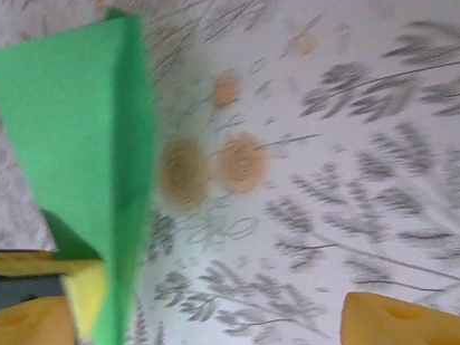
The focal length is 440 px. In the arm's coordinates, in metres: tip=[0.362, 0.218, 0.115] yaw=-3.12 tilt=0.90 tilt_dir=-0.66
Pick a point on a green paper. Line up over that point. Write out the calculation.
Green paper: pixel (70, 92)
Where the gripper would land: (391, 254)
Gap right in the picture: about -0.124 m
Gap up in the picture: about 0.074 m
Picture right, in the arm's axes = (cos(yaw), sin(yaw)) = (cos(-3.12), sin(-3.12)) = (-1.000, -0.022)
Picture up, in the arm's axes = (-sin(yaw), cos(yaw)) = (0.022, -1.000)
Move = gap right * picture right + gap up * picture up = -0.124 * (-1.000, -0.022) + 0.074 * (0.022, -1.000) = (0.126, -0.071) m
Target = tip + move = (0.362, 0.218) + (0.126, -0.071) = (0.488, 0.147) m
Length of the move = sqrt(0.126^2 + (-0.071)^2) = 0.145 m
Lined up to begin with (within 0.02 m)? 0.145 >= 0.02, so no
